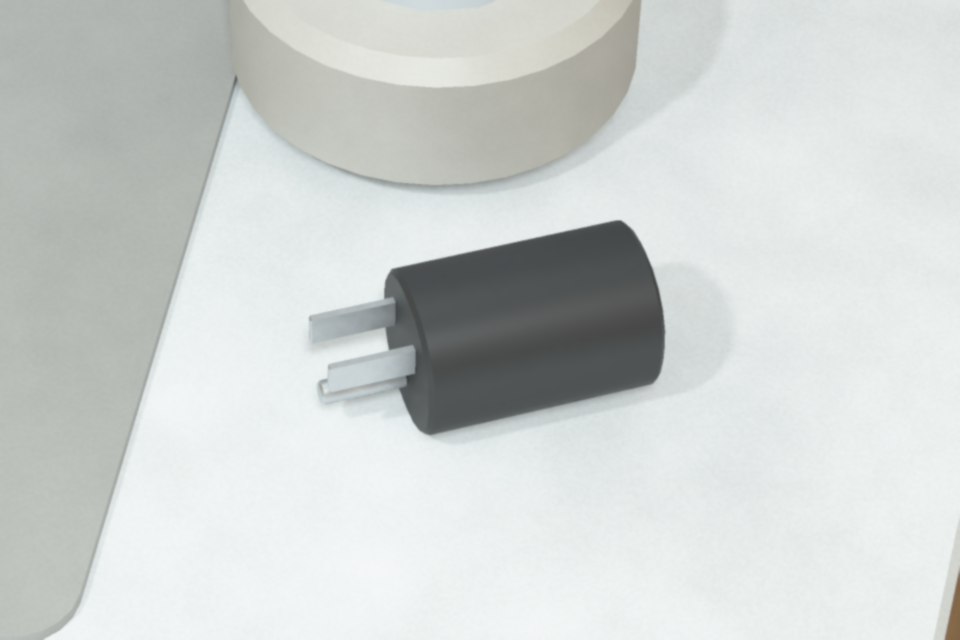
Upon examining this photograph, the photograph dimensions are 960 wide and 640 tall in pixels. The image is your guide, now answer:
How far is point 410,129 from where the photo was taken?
616 mm

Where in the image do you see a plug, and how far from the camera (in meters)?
(506,329), 0.571 meters

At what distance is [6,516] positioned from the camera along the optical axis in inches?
22.47

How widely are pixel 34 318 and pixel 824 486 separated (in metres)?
0.157

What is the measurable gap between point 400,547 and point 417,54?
3.97 inches

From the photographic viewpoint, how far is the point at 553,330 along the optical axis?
0.573 meters

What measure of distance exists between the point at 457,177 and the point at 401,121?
1.9 cm

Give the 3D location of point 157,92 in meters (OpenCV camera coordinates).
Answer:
(-0.068, -0.048, 0.649)

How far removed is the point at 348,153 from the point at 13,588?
0.120 m

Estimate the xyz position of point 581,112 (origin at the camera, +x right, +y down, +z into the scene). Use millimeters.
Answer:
(21, -42, 629)

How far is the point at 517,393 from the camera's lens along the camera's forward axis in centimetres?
57.8

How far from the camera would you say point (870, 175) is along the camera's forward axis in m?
0.641

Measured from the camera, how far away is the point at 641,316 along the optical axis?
577mm

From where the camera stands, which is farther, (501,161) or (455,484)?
(501,161)

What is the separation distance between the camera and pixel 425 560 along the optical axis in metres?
0.570

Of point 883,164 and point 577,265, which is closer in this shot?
point 577,265

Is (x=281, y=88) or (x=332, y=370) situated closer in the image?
(x=332, y=370)

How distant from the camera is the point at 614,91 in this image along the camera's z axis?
63.7cm
